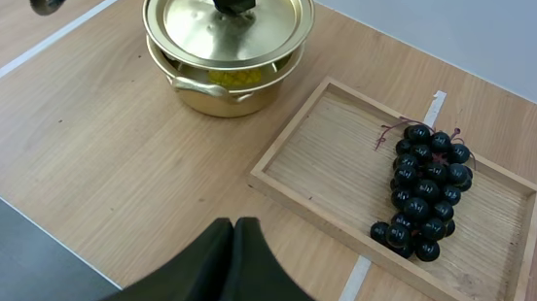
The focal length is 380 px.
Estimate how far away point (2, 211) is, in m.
1.02
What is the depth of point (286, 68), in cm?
37.5
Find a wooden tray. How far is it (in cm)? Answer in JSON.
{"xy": [322, 168], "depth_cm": 39.0}
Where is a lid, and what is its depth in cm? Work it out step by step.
Position in the image: (208, 39)
Edges: (144, 23), (313, 9)
Size in the image = sqrt((313 - 144)**2 + (23 - 9)**2) = 170 px
Real size ~ 16.6 cm
Distance = focal length * real size / size in the image = 380 * 16.6 / 170 = 37.1 cm
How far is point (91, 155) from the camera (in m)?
0.38
